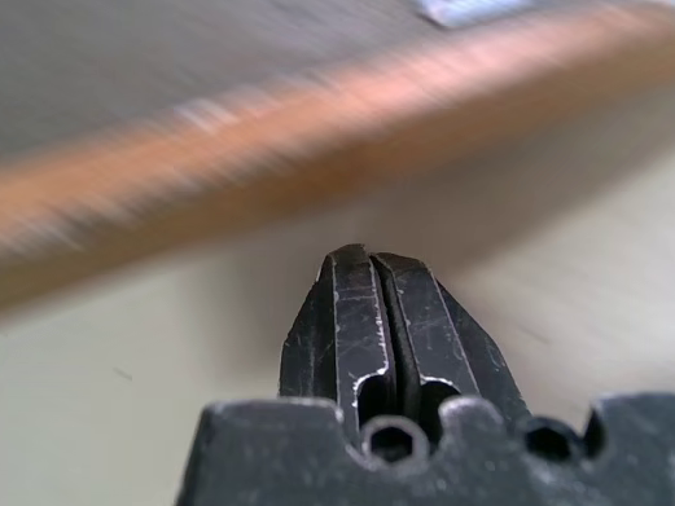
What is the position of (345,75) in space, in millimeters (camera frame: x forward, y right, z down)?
(85, 1, -30)

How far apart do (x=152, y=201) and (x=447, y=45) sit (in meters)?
0.06

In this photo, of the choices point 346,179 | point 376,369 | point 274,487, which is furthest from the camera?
point 346,179

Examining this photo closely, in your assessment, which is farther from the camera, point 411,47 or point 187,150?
point 411,47

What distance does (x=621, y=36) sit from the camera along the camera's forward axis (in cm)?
9.5

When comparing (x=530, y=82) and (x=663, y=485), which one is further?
(x=530, y=82)

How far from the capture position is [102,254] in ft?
0.26

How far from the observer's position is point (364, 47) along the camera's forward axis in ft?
0.33

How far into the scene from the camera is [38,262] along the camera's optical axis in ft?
0.24

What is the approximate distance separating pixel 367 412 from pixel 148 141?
0.162ft

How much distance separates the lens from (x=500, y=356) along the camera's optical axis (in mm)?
68

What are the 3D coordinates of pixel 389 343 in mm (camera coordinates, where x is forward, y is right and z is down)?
(69, 7, 12)

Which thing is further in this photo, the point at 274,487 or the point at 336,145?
the point at 336,145

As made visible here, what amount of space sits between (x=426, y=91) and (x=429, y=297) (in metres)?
0.03

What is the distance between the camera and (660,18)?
0.324 ft

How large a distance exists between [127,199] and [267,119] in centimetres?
2.4

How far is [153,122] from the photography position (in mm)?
84

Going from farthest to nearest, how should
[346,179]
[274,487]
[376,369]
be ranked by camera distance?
[346,179] > [376,369] > [274,487]

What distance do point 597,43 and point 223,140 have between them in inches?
2.78

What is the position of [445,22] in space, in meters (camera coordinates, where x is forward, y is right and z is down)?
(0.104, 0.022, -0.047)

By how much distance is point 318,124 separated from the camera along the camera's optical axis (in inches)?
3.05

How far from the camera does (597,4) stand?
0.10 metres
